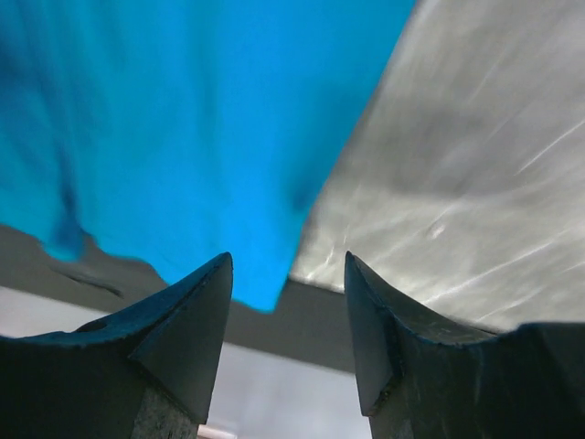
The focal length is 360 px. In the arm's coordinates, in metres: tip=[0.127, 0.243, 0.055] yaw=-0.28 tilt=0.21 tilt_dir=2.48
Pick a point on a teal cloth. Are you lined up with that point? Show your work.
Teal cloth: at (175, 130)
Spot straight below the gripper: (307, 190)
Gap right in the picture ≈ -0.064 m
Gap up in the picture ≈ 0.027 m
Picture right, in the arm's axes = (cos(yaw), sin(yaw)) = (cos(-0.28), sin(-0.28)) = (0.961, -0.276)
Picture up, in the arm's axes = (-sin(yaw), cos(yaw)) = (0.276, 0.961)
Move = gap right × picture right + gap up × picture up = -0.064 × (0.961, -0.276) + 0.027 × (0.276, 0.961) = (-0.054, 0.044) m
New position = tip + move = (0.127, 0.243) + (-0.054, 0.044) = (0.073, 0.287) m
Length of the move = √((-0.054)² + 0.044²) = 0.070 m
Lined up (within 0.02 m)? 0.070 ≥ 0.02, so no
